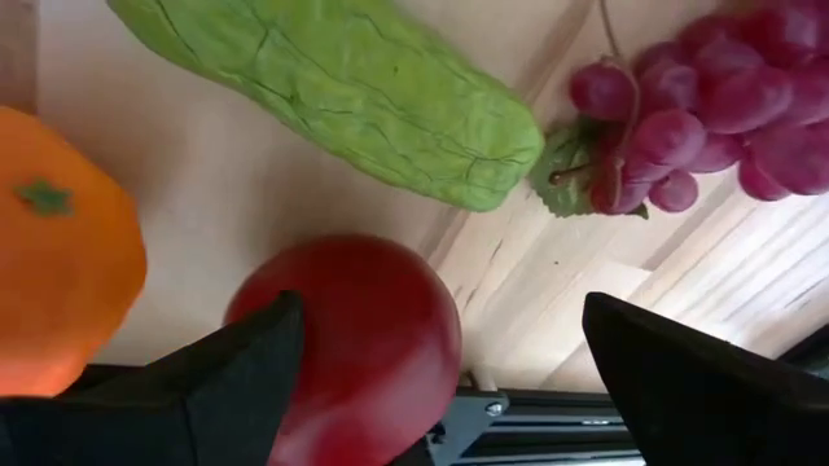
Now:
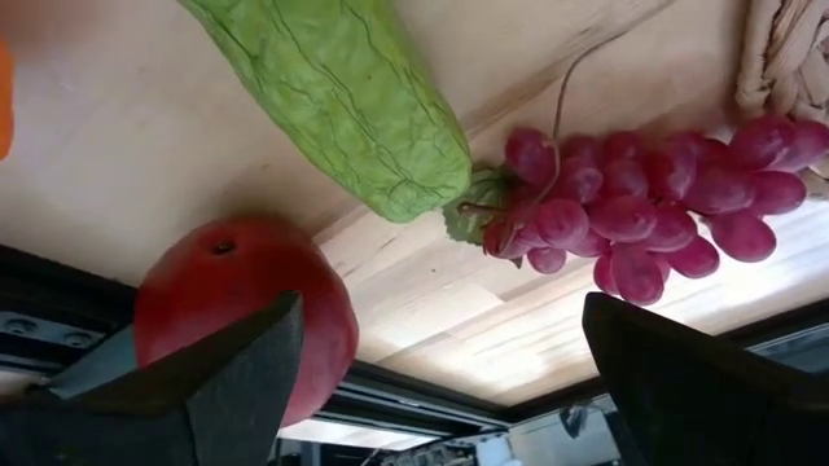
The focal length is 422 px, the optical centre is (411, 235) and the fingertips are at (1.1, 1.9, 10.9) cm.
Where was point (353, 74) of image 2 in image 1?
[380, 73]
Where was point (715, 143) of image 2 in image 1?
out of view
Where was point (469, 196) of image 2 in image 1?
[557, 164]
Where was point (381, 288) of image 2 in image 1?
[509, 302]
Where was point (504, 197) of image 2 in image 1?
[593, 150]
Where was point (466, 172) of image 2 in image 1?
[535, 127]
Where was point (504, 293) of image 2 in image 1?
[647, 261]
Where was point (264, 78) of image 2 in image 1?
[306, 113]
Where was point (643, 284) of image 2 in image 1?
[812, 165]
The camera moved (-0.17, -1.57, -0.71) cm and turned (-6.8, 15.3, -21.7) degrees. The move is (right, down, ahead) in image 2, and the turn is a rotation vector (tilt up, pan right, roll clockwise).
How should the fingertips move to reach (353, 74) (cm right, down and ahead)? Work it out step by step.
Same point in image 1: (380, 73)
Lens distortion: small
With the camera's turn undone = (380, 73) rotated by (6.8, -15.3, 21.7) degrees = (339, -16)
Shift in y = -16 - 74 = -90 px
Pixels from centre = -16 - 235 = -251 px
Depth = (focal length * move down - pixels from centre * move ahead) / shift = (422 * (-1.57) - (-251) * (-0.71)) / (-90) = (-662.54 - 178.21) / (-90) = -840.75 / (-90) = 9.3 cm
Right of the camera = (x - centre x) * depth / focal length = (353 - 411) * 9.3 / 422 = -1.3 cm
Down from the camera = (y - centre y) * depth / focal length = (74 - 235) * 9.3 / 422 = -3.5 cm
Offset = (right, down, depth) - fingertips = (-1.3, -3.5, 9.3) - (1.1, 1.9, 10.9) = (-2.4, -5.4, -1.6) cm
Between the fingers? no
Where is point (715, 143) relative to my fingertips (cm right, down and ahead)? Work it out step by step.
Same point in image 1: out of view, so can't triangulate
Depth by eye: about 16.5 cm
Right of the camera: about 12.1 cm
Down from the camera: about -3.7 cm
Offset = (right, down, depth) - fingertips = (12.1, -3.7, 16.5) - (1.1, 1.9, 10.9) = (11.0, -5.6, 5.6) cm
Between the fingers? no
